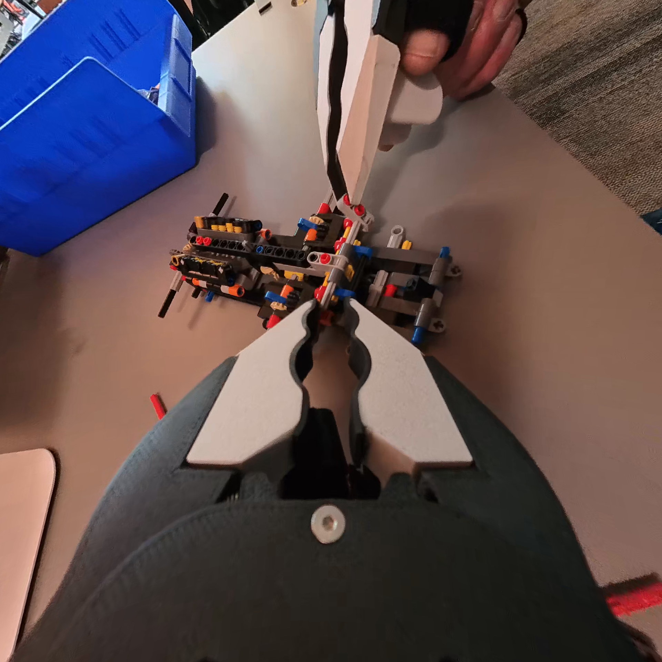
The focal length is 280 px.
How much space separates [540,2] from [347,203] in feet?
6.125

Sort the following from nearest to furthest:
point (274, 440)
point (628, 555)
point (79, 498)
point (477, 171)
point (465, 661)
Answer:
point (465, 661), point (274, 440), point (628, 555), point (477, 171), point (79, 498)

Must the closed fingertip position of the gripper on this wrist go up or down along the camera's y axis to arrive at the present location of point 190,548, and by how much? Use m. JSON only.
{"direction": "down", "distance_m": 0.052}

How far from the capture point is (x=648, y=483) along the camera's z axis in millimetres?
107

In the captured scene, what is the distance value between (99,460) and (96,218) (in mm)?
278

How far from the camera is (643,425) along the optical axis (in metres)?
0.112

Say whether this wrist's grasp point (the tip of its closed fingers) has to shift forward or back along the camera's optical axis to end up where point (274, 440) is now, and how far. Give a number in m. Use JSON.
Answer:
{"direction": "back", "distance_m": 0.084}

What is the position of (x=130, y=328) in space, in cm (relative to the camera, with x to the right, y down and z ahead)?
(-18.1, -0.2, 25.1)

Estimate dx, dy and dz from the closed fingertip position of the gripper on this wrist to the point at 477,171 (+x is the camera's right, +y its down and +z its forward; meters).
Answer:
(0.092, -0.085, 0.024)

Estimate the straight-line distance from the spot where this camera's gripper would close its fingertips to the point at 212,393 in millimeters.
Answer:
86

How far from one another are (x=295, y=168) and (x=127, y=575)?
0.865ft

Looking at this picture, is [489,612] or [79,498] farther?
[79,498]

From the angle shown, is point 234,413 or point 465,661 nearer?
point 465,661

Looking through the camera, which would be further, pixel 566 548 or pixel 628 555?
pixel 628 555

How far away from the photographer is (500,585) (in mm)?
42

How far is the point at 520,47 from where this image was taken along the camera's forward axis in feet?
3.695

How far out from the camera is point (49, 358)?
28.1cm

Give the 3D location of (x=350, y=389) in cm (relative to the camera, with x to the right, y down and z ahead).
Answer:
(1.1, 3.4, 16.1)

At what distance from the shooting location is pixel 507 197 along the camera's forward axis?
163 millimetres

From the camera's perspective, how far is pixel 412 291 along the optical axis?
0.476ft

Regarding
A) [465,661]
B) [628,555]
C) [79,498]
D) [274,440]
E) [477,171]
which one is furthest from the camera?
[79,498]

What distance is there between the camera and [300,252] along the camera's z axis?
0.527ft

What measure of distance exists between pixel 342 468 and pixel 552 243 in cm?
16.3

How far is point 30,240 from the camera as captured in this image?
0.335 metres

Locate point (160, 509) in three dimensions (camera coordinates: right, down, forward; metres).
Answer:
(-0.034, 0.035, 0.055)

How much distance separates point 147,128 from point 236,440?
31.2 centimetres

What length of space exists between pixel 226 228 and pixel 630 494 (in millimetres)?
254
